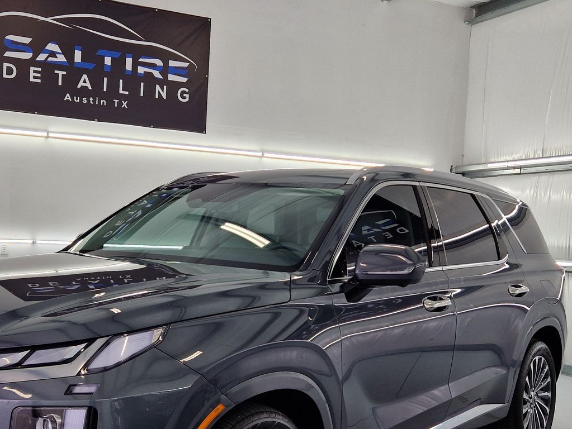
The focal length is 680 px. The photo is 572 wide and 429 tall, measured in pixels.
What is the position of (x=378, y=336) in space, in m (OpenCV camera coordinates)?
(0.33, 0.45, 2.52)

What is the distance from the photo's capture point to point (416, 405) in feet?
9.04

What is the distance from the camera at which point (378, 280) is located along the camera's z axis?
2412mm

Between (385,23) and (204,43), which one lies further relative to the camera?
(385,23)

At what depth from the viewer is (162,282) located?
2.07 meters

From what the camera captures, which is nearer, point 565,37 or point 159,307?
point 159,307

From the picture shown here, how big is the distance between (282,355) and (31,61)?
15.7 ft

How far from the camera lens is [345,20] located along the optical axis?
7.94 m

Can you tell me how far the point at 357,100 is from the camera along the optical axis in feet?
26.3

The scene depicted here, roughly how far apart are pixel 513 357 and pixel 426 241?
957 mm

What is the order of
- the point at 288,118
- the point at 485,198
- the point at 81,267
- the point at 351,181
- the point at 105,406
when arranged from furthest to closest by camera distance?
the point at 288,118 → the point at 485,198 → the point at 351,181 → the point at 81,267 → the point at 105,406

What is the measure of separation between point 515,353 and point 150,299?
2331mm

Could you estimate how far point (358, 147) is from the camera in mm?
8034

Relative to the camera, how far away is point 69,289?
1.94 m

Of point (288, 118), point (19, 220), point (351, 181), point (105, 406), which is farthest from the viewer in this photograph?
point (288, 118)

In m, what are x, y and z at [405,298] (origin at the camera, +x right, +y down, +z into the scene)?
(0.46, 0.33, 2.72)

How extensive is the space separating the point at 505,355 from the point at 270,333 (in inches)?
72.1

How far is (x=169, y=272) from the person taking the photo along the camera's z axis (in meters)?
2.24

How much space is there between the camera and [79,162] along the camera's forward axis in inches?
244

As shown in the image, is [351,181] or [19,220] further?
[19,220]

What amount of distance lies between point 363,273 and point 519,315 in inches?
60.9

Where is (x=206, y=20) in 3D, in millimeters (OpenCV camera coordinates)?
(-810, -1936, 6897)

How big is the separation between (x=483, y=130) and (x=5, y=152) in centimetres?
562
